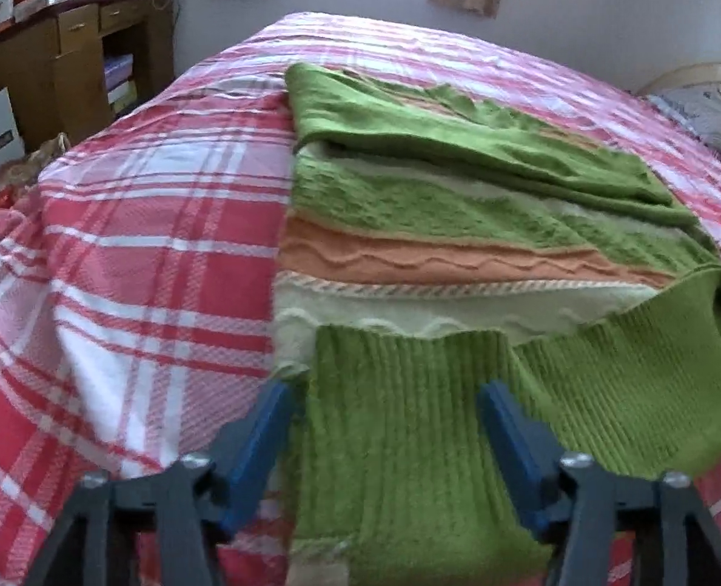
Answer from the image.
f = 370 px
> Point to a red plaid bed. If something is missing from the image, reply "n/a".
120,242
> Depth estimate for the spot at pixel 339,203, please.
18cm
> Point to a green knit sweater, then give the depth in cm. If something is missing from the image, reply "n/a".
453,194, 21cm
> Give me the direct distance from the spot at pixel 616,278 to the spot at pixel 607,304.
3cm
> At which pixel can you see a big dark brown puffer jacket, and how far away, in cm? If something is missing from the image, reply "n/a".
n/a
